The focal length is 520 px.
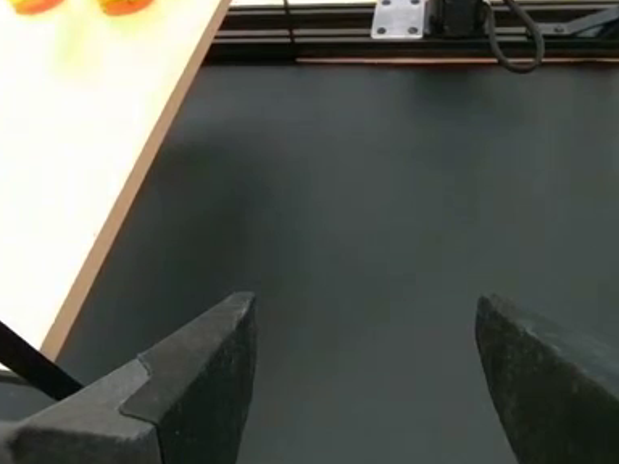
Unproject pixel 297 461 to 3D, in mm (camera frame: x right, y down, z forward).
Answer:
(-7, 133, 302)

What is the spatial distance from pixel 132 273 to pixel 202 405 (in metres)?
0.351

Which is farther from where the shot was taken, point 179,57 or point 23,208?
point 179,57

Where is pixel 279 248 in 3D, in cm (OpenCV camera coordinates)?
(-2.3, 1.3, 39.8)

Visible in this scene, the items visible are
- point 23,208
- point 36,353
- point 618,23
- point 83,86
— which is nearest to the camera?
point 36,353

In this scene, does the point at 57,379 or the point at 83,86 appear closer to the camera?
the point at 57,379

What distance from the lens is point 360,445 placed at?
0.303 meters

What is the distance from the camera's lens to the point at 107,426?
2.30 inches

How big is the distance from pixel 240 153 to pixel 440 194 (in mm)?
179

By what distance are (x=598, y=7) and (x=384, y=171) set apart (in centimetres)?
29.2

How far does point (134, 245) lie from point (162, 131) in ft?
0.531

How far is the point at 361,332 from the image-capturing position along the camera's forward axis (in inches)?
13.66

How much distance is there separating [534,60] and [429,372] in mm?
319

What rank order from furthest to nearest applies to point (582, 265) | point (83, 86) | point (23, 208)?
point (582, 265), point (83, 86), point (23, 208)

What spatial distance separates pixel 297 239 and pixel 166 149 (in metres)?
0.170

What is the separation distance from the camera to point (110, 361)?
35.8cm

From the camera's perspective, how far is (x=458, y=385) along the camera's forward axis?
0.317 meters

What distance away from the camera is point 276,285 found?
378mm

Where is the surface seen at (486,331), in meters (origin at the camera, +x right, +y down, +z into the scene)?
(0.034, 0.019, 0.100)

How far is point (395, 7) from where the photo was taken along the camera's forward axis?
1.758ft

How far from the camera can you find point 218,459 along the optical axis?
0.082 m

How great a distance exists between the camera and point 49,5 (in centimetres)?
36.2

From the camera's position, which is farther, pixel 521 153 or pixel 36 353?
pixel 521 153
